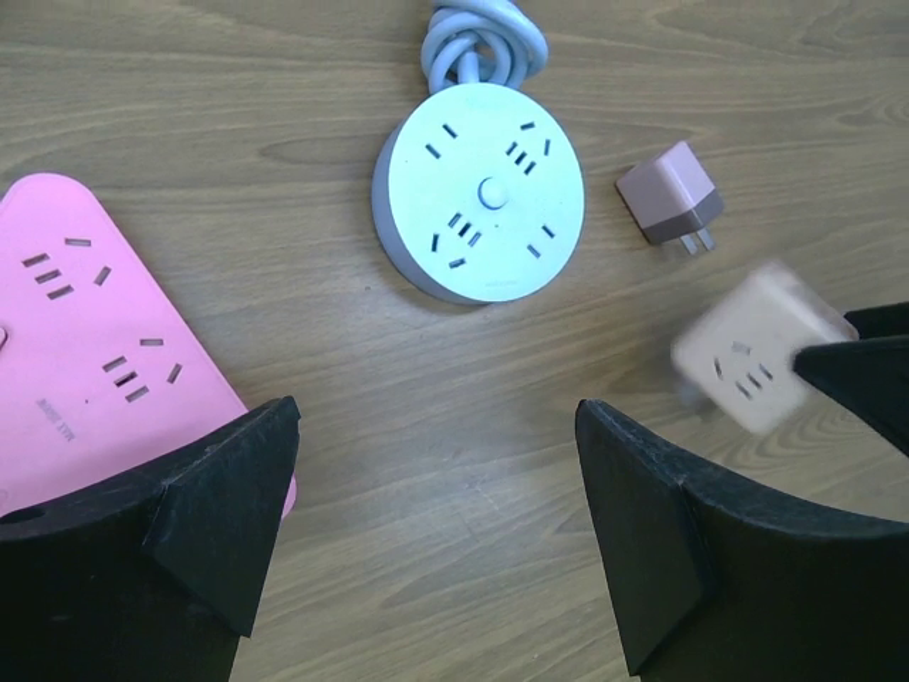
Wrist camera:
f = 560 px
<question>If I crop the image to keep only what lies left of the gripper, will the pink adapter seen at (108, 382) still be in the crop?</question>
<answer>yes</answer>
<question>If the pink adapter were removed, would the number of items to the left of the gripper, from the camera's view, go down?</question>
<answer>yes</answer>
